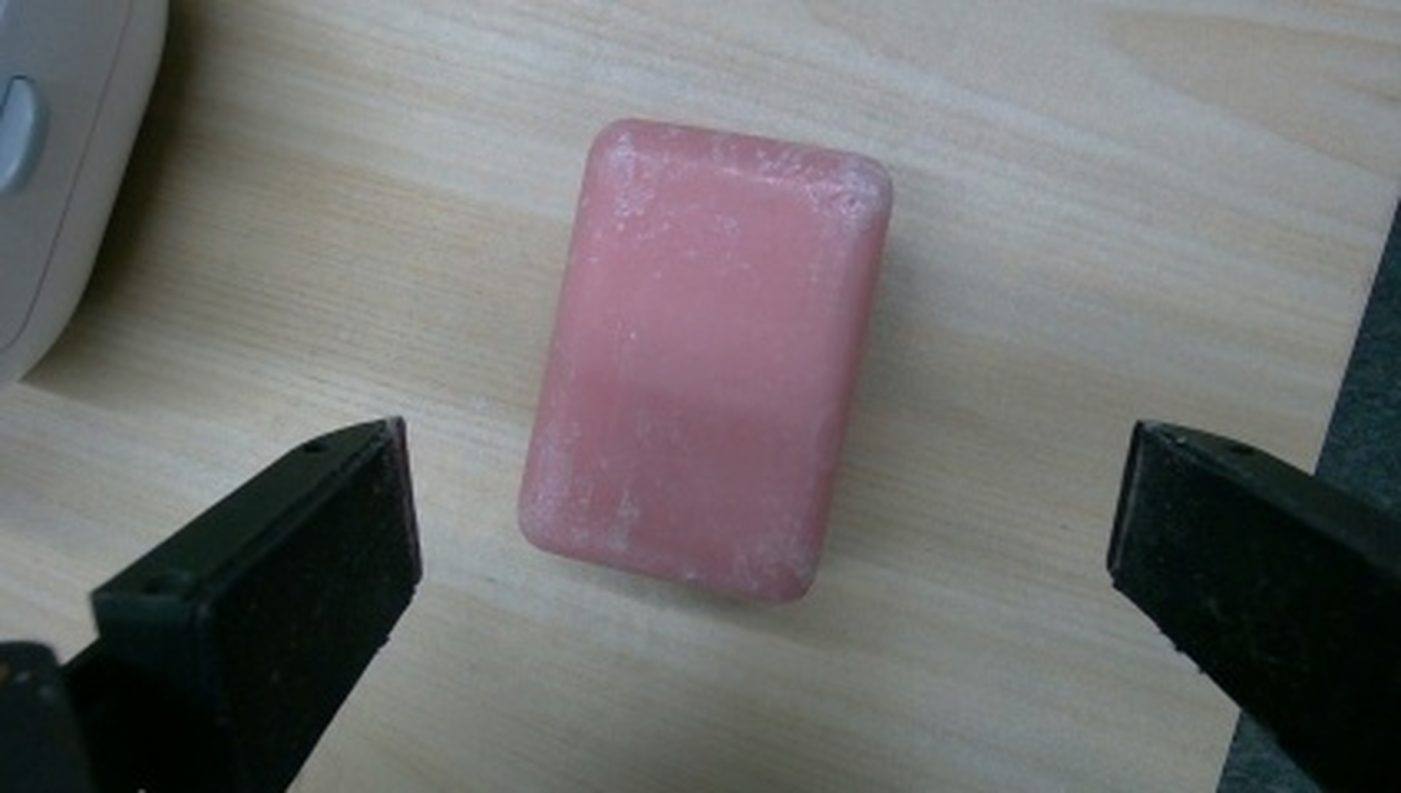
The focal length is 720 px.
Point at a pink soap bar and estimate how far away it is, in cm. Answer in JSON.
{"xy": [731, 223], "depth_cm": 11.7}
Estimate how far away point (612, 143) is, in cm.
12.0
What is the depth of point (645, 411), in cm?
11.8
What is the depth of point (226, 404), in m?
0.160
